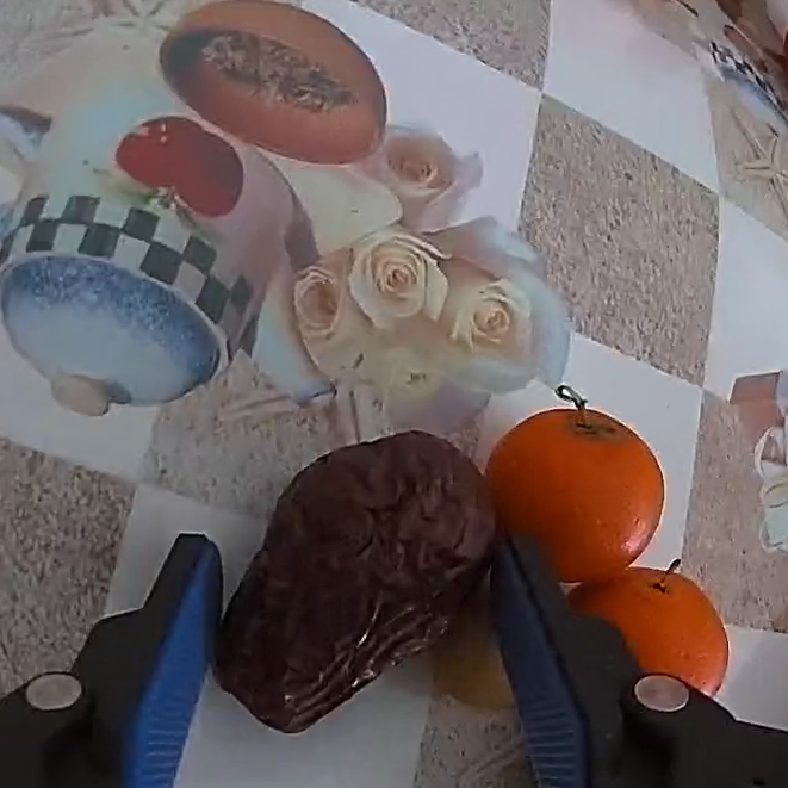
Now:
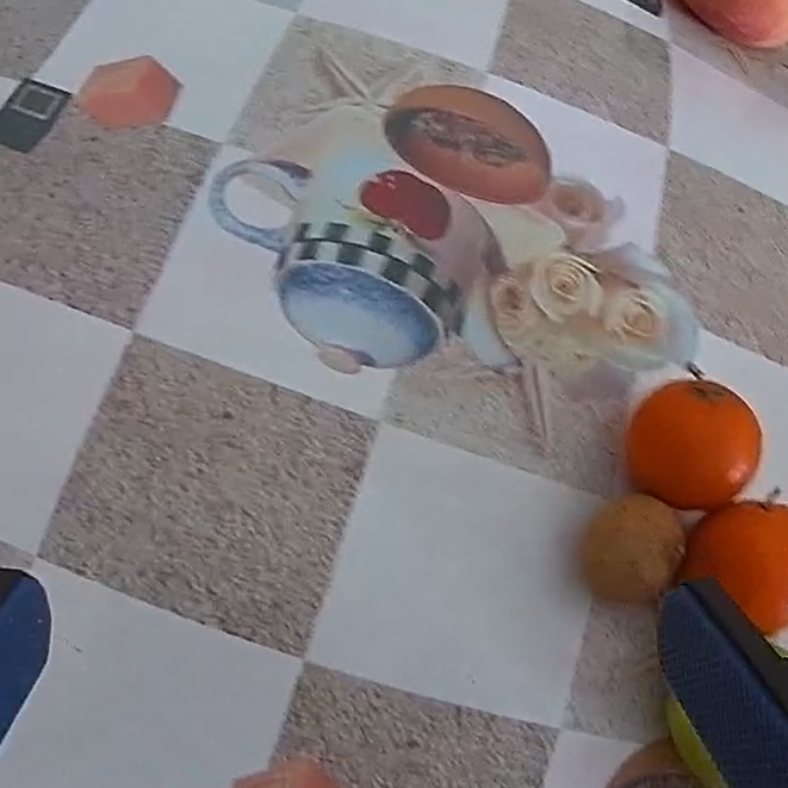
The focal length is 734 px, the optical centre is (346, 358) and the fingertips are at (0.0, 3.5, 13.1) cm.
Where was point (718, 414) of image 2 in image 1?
[614, 460]
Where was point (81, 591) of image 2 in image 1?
out of view
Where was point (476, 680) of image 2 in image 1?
out of view
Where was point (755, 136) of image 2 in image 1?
[647, 84]
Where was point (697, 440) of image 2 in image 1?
[586, 495]
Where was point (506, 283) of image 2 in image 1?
[316, 276]
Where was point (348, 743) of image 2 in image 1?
out of view
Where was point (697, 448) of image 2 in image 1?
[586, 506]
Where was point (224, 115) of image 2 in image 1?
out of view
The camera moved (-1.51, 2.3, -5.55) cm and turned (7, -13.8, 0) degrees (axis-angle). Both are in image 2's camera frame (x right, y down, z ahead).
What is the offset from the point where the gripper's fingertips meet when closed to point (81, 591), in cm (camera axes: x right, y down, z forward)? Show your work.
In image 1: out of view, so can't triangulate
Estimated depth ≈ 15.8 cm
Right of the camera ≈ -6.2 cm
Down from the camera ≈ 5.5 cm
Offset = (right, down, depth) − fingertips = (-6.2, 5.5, 15.8) − (0.0, 3.5, 13.1) = (-6.2, 2.0, 2.7) cm
Between the fingers? no
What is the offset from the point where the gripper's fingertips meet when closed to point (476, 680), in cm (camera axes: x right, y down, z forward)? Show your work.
In image 1: out of view, so can't triangulate
Estimated depth ≈ 16.5 cm
Right of the camera ≈ 3.2 cm
Down from the camera ≈ 7.8 cm
Offset = (right, down, depth) − fingertips = (3.2, 7.8, 16.5) − (0.0, 3.5, 13.1) = (3.2, 4.3, 3.4) cm
Between the fingers? no
